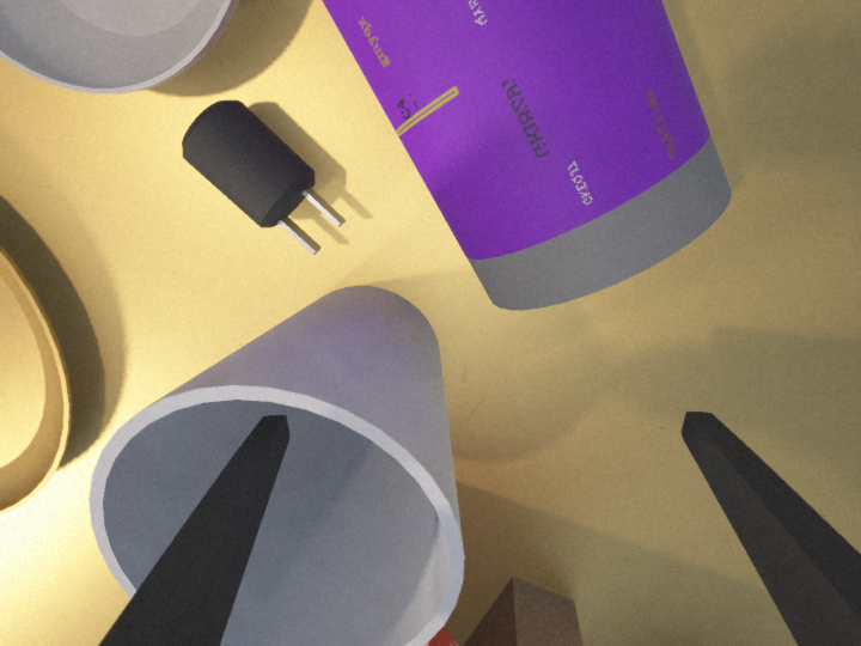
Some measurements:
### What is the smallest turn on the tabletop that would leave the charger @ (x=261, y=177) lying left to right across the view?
44 deg

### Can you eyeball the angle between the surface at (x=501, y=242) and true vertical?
50 deg

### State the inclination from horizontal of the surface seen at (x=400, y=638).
82 deg

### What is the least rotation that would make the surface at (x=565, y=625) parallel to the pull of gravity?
0 deg

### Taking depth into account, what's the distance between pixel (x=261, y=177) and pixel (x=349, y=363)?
6.9 cm

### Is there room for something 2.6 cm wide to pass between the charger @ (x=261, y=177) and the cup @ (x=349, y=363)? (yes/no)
no

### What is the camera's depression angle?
67 deg

